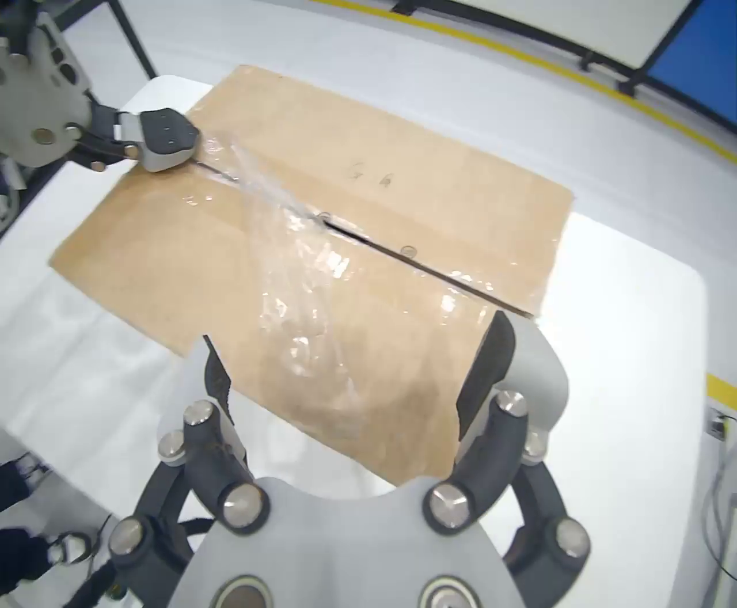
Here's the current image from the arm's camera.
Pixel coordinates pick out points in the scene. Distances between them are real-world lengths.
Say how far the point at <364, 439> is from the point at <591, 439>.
31.6 cm

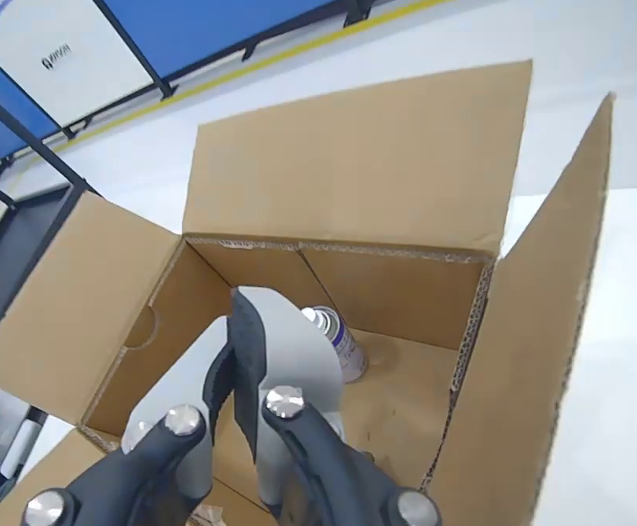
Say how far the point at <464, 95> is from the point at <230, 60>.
282.5 cm

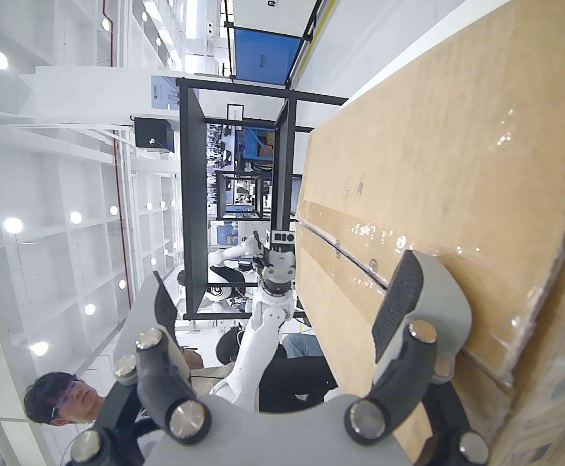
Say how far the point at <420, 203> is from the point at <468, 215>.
2.7 cm

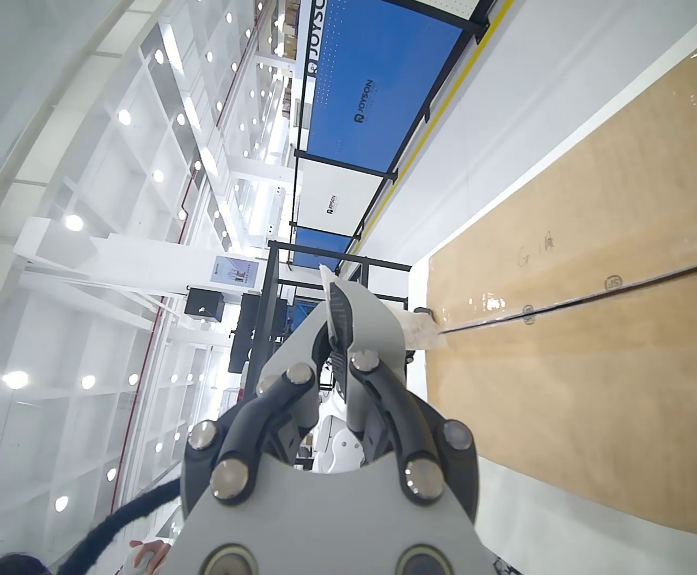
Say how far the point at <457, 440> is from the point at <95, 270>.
457.0 cm

